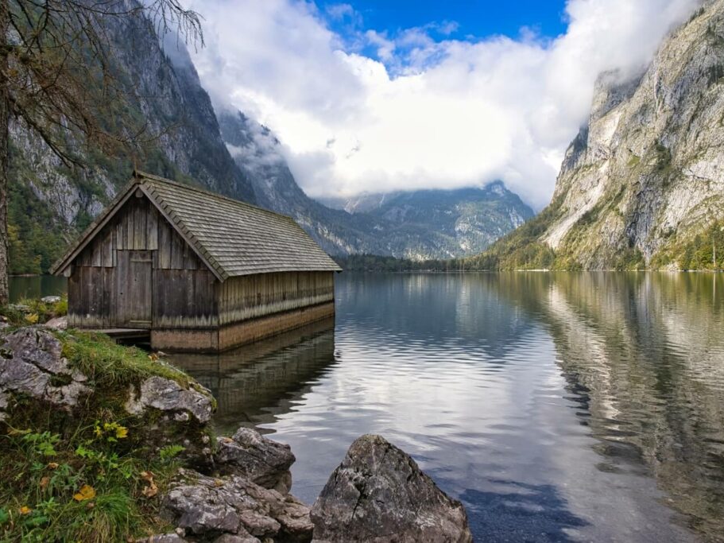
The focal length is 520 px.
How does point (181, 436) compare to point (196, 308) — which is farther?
point (196, 308)

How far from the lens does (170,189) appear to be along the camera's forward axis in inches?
1023

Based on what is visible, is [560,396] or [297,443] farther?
[560,396]

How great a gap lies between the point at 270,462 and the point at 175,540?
399 cm

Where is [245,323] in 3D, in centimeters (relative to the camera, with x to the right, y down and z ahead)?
(-623, 277, 2788)

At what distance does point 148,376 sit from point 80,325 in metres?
20.5

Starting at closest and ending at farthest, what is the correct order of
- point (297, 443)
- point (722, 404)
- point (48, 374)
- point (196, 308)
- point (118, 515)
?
point (118, 515), point (48, 374), point (297, 443), point (722, 404), point (196, 308)

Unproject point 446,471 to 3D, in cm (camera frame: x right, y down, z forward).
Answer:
(200, 474, 1218)

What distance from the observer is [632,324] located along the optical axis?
129ft

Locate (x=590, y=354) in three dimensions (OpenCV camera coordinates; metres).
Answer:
(12.30, 4.50, 27.55)

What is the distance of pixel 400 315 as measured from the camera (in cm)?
5122

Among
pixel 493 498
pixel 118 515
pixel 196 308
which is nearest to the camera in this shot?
pixel 118 515

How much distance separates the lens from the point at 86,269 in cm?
2584

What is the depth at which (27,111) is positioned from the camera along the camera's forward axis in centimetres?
1112

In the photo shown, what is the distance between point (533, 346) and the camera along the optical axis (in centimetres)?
3109

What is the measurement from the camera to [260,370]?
23045 millimetres

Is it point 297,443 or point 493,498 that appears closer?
point 493,498

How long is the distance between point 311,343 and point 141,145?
22.0m

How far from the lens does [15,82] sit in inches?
396

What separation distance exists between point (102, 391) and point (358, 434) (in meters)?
8.72

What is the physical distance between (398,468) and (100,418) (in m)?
4.73

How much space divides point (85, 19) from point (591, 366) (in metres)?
23.8

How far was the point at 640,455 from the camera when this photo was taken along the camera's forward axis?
42.3 feet
